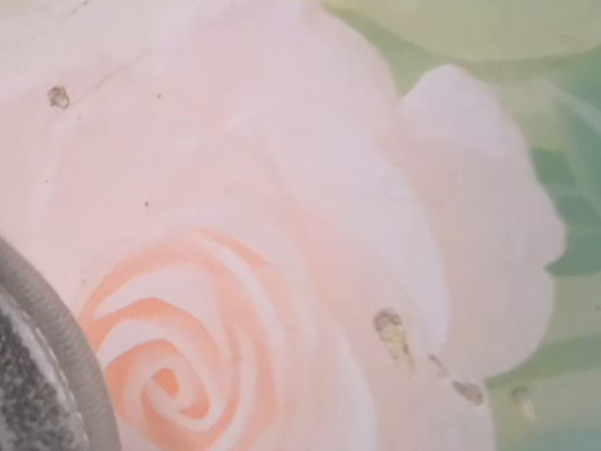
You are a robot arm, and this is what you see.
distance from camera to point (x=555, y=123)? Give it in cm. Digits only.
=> 12.0
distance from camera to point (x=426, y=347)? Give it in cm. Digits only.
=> 12.1
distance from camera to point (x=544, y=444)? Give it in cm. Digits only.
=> 12.8
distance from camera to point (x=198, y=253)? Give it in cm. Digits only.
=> 10.9
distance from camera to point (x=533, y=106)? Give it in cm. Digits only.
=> 11.8
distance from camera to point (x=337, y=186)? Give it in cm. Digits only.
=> 11.3
